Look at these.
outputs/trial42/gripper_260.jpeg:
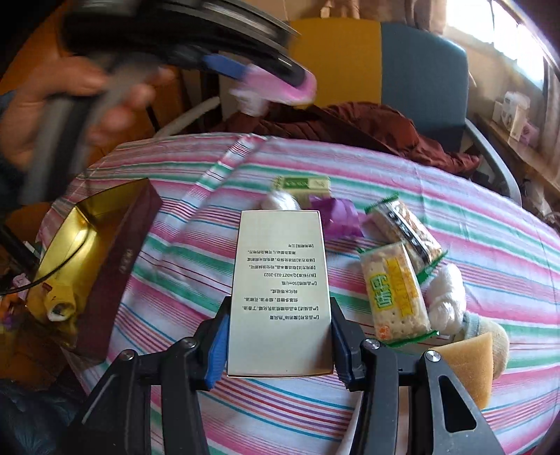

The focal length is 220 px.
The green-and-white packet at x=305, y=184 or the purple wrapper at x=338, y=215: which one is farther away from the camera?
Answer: The green-and-white packet.
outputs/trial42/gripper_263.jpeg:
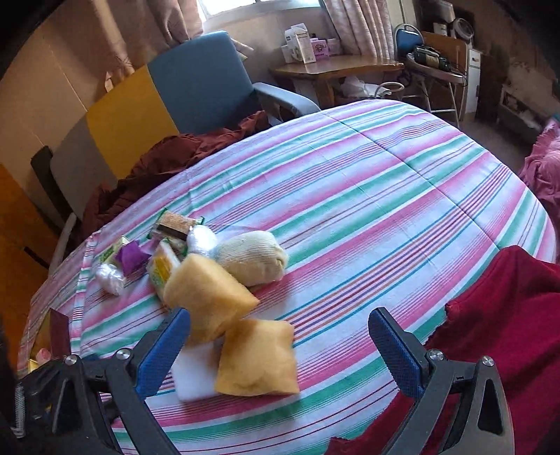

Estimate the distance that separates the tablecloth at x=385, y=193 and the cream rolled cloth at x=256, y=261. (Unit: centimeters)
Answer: Around 18.6 cm.
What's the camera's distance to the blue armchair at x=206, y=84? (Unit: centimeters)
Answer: Around 68.0 cm.
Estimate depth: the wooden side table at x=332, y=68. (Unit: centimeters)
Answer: Around 62.5 cm.
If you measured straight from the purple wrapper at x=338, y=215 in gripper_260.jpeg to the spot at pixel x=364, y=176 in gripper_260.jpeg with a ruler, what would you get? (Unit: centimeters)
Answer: Around 13.4 cm.
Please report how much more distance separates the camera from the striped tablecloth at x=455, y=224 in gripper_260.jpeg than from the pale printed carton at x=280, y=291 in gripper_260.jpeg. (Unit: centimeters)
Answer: Around 12.3 cm.
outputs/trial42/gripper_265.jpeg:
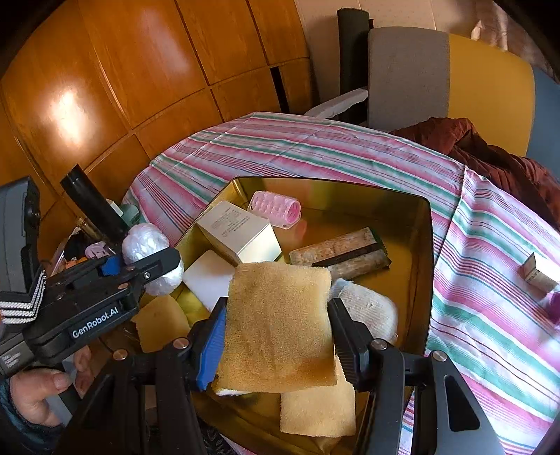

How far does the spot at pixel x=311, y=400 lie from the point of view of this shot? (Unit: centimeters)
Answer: Around 12.0 cm.
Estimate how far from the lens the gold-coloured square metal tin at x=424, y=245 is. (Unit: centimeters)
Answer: Around 18.4 cm.
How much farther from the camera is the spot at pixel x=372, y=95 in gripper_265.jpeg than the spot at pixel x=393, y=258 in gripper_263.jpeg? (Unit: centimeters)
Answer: 52.8 cm.
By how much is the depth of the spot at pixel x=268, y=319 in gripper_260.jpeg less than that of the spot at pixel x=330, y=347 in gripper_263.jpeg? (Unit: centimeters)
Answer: 7.1 cm.
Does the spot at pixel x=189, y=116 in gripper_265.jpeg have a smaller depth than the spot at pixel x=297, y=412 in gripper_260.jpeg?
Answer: No.
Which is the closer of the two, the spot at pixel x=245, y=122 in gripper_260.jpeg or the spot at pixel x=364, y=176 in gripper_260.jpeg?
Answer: The spot at pixel x=364, y=176 in gripper_260.jpeg.
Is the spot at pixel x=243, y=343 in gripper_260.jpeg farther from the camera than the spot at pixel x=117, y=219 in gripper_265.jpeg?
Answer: No.
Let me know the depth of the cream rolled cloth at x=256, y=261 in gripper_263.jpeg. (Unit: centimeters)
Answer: Around 19.8 cm.
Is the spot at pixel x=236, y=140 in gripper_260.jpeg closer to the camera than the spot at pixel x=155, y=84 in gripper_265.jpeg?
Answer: Yes.
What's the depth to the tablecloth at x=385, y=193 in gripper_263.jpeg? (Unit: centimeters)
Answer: Around 24.9 cm.
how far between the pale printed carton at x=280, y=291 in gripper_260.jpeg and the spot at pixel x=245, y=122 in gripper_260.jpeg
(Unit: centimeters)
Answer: Around 54.7 cm.
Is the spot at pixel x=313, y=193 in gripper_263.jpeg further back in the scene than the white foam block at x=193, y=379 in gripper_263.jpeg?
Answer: Yes.
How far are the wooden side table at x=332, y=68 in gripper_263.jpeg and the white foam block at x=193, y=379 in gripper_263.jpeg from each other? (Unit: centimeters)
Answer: Around 99.6 cm.
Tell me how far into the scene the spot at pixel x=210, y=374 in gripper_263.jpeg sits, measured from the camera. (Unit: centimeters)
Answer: Around 16.2 cm.
